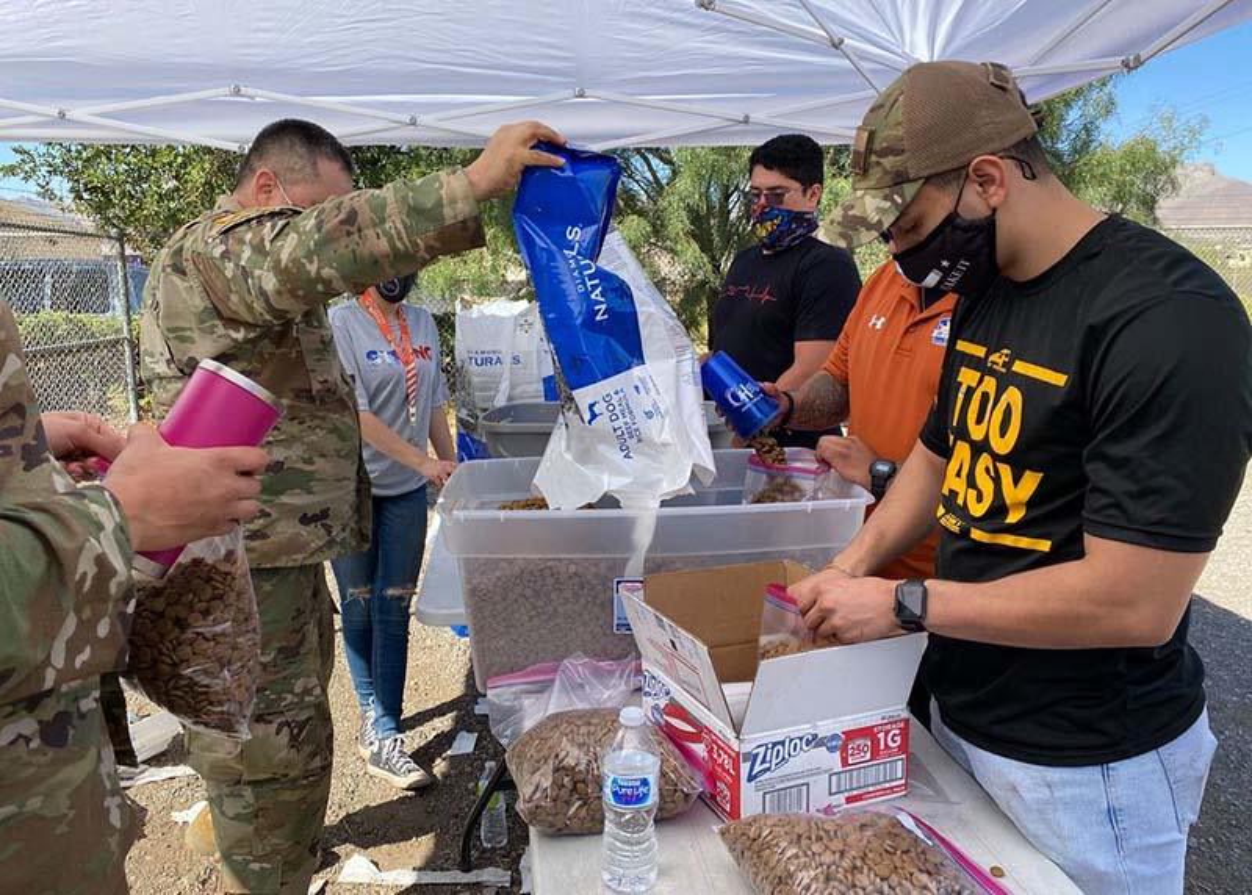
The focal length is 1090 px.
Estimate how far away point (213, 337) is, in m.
1.59
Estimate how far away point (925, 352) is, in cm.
166.8
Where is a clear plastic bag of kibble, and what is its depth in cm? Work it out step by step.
Position in the image: (197, 636)
Opposite edges: (196, 542), (202, 729)
Span in pixels = sqrt((202 - 196)^2 + (729 - 542)^2) = 187 px
Actual span ≈ 20.0 cm
Distance from the camera = focal length * actual span / span in pixels = 1090 * 20.0 / 187 = 116.6 cm
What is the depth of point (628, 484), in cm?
139.2
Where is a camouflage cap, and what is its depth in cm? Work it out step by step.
Position in the image: (925, 138)
Opposite edges: (827, 227), (1008, 71)
Span in pixels = sqrt((1008 - 827)^2 + (227 - 71)^2) = 239 px
Actual span ≈ 26.4 cm
Distance from the camera = focal length * actual span / span in pixels = 1090 * 26.4 / 239 = 120.4 cm
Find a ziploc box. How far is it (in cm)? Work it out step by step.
Position in the image: (789, 698)
Opposite edges: (626, 601), (905, 786)
Span in pixels = sqrt((905 - 626)^2 + (786 - 601)^2) = 335 px
Actual span ≈ 36.3 cm
Distance from the camera = focal length * actual span / span in pixels = 1090 * 36.3 / 335 = 118.1 cm
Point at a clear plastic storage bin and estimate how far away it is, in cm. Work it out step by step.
Position in the image: (592, 551)
Opposite edges: (464, 579), (864, 510)
Span in pixels = sqrt((864 - 464)^2 + (579 - 510)^2) = 406 px
Actual span ≈ 54.6 cm
Distance from the camera = focal length * actual span / span in pixels = 1090 * 54.6 / 406 = 146.6 cm
